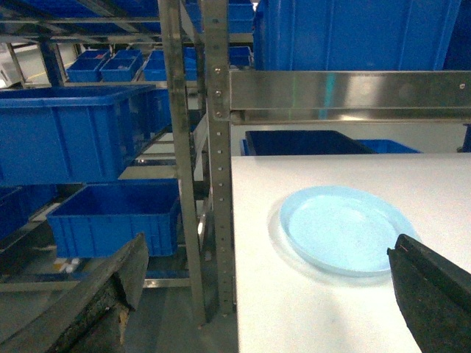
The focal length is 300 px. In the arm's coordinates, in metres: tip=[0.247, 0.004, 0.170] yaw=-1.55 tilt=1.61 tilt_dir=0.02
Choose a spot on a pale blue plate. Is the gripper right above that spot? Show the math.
Pale blue plate: at (342, 230)
Spot straight below the gripper: below the image
Offset right in the image ≈ 0.137 m
Offset up in the image ≈ 0.263 m
Image right, in the arm's axes = (cos(yaw), sin(yaw)) = (cos(-1.55), sin(-1.55)) = (0.021, -1.000)
Image up, in the arm's axes = (-sin(yaw), cos(yaw)) = (1.000, 0.021)
Move = offset right × image right + offset up × image up = 0.137 × (0.021, -1.000) + 0.263 × (1.000, 0.021) = (0.266, -0.131) m
New position = tip + move = (0.247, 0.004) + (0.266, -0.131) = (0.513, -0.127) m
Distance to move = √(0.266² + (-0.131)²) = 0.297 m
Lined up (within 0.02 m)? 0.297 ≥ 0.02, so no
